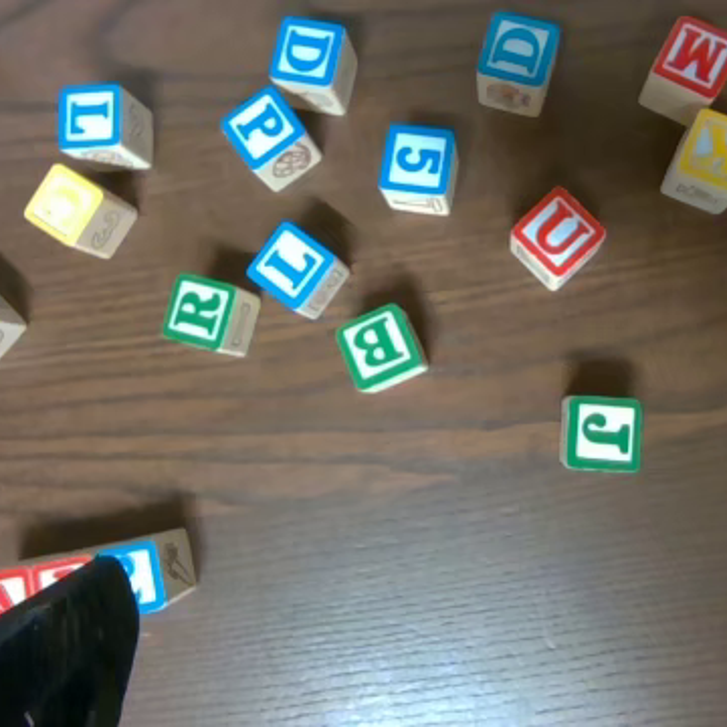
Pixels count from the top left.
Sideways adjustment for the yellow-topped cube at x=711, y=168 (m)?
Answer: Right: 0.110 m.
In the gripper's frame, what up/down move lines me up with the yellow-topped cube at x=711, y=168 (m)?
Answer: Up: 0.030 m.
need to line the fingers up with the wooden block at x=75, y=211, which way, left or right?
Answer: Left.
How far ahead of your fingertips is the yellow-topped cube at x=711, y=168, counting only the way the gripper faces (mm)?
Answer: 214 mm.
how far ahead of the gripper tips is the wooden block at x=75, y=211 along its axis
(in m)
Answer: 0.227 m.
